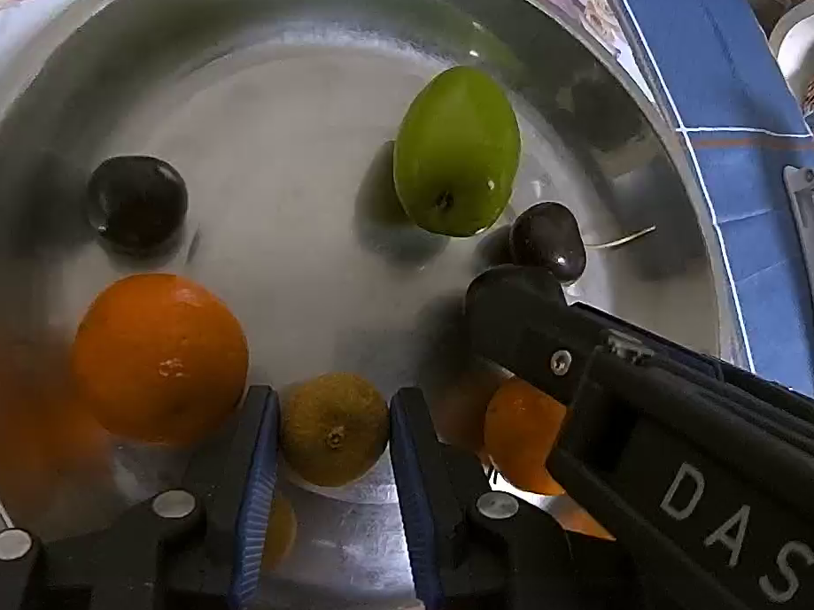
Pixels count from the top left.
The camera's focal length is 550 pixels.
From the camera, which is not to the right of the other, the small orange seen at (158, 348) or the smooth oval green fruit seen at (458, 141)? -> the small orange
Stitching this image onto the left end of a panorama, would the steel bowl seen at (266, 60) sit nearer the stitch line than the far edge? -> no
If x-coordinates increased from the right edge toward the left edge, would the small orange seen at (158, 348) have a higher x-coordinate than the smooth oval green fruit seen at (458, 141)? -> yes
